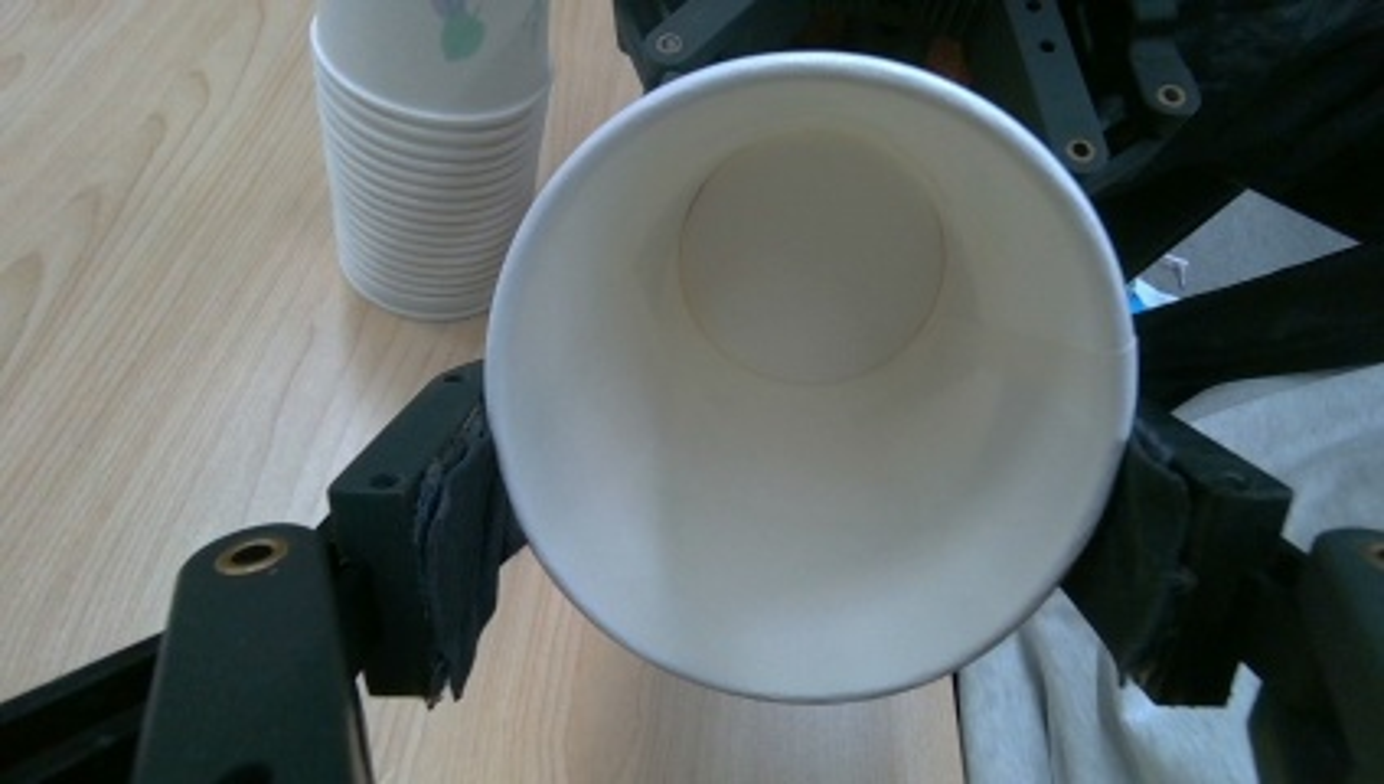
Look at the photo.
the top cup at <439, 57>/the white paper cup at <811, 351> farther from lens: the top cup
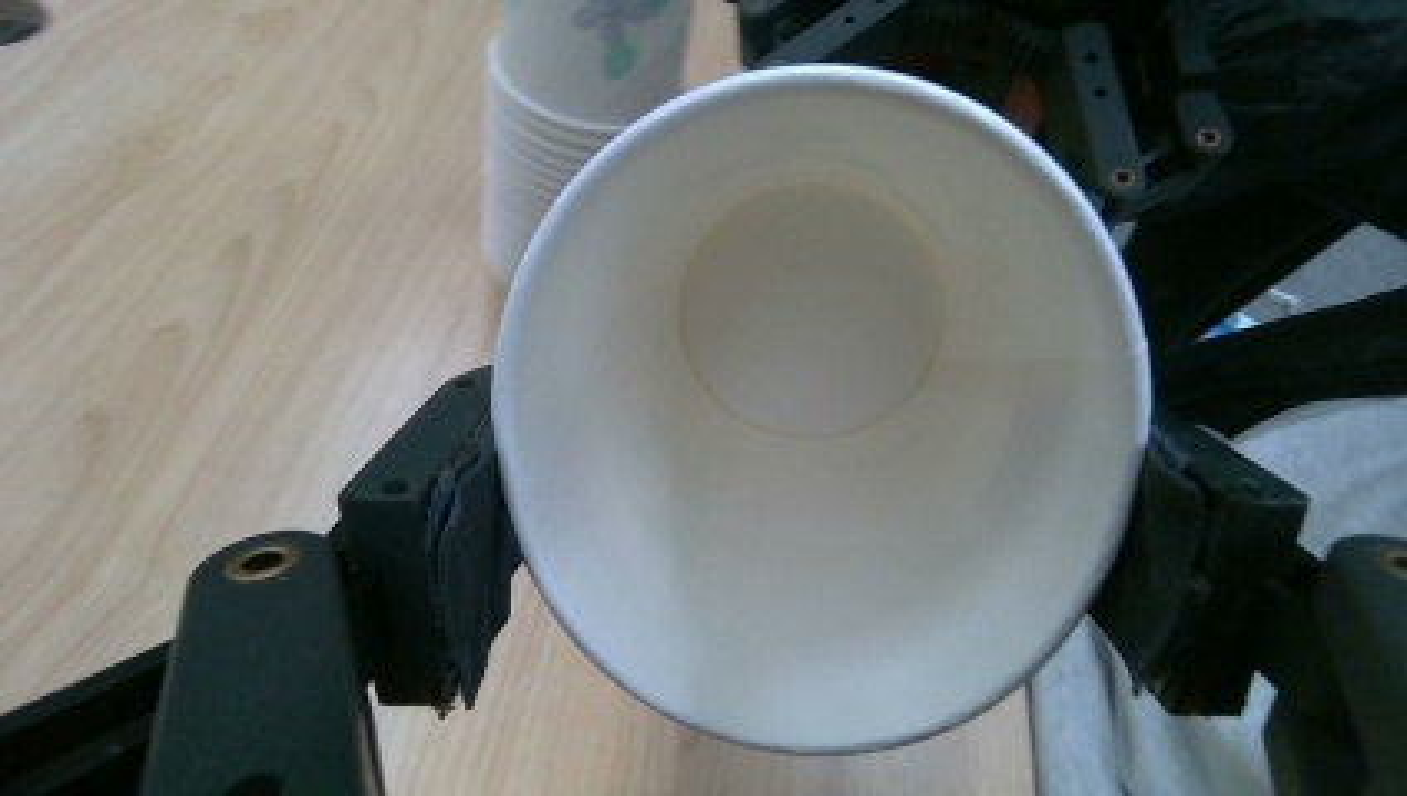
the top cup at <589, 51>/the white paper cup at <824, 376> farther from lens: the top cup
